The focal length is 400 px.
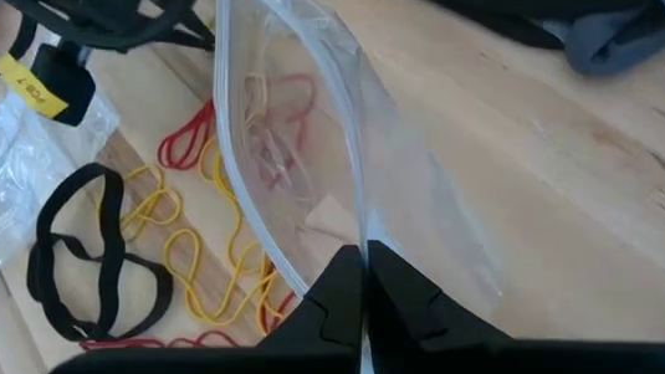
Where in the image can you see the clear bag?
(354,224)

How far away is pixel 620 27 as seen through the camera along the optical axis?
210 mm

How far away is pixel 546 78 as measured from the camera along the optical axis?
0.760 ft

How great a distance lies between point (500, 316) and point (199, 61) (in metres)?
0.283

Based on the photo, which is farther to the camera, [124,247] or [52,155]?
[52,155]

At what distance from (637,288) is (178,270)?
0.278 m

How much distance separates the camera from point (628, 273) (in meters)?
0.200

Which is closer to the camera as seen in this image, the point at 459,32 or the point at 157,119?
the point at 459,32

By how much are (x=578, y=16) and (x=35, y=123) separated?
1.472 feet

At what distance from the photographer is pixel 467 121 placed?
242 millimetres

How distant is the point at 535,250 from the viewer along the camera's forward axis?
216 millimetres

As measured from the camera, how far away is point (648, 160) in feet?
0.678

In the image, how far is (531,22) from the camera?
233 millimetres

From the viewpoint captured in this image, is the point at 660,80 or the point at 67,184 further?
the point at 67,184

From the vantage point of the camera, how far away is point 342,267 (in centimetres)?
8.5

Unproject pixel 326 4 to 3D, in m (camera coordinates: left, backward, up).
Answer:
(0.005, -0.293, 0.132)

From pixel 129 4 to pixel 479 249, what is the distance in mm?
234

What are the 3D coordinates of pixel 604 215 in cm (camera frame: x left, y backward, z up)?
(-13.9, -20.8, -1.5)
